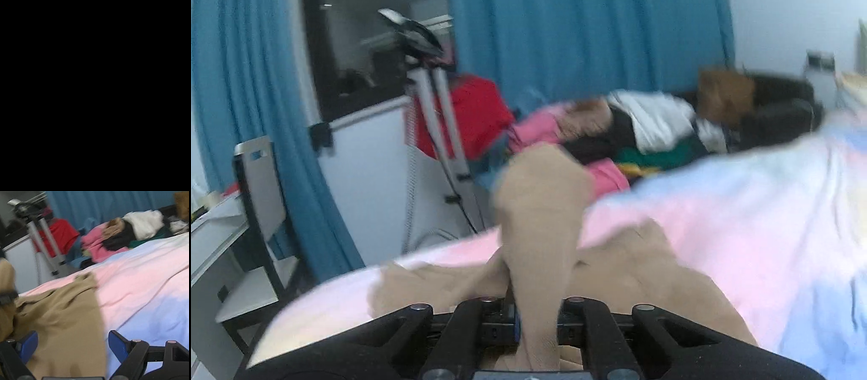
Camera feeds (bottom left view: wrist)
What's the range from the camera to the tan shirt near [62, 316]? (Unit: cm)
approx. 32.7cm
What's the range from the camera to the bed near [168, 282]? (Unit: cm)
approx. 34.5cm
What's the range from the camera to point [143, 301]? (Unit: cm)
approx. 32.6cm
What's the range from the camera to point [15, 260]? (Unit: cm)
approx. 150.3cm
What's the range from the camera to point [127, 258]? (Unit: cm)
approx. 49.0cm
